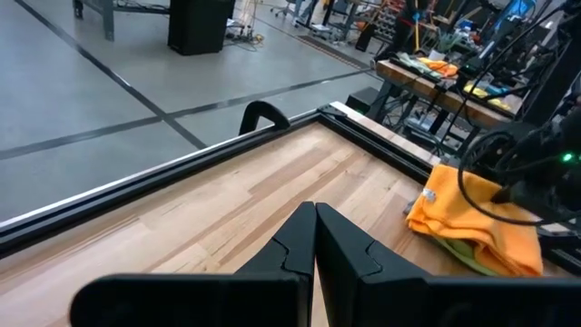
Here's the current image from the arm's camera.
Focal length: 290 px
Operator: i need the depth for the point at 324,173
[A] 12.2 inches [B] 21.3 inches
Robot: B
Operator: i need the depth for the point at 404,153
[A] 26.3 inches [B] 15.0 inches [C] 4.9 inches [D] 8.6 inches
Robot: A
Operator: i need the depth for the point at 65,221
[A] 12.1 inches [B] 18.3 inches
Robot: A
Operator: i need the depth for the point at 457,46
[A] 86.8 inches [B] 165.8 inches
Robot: A
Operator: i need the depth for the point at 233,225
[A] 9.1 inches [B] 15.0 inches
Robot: B
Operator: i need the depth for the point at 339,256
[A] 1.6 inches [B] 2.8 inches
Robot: B
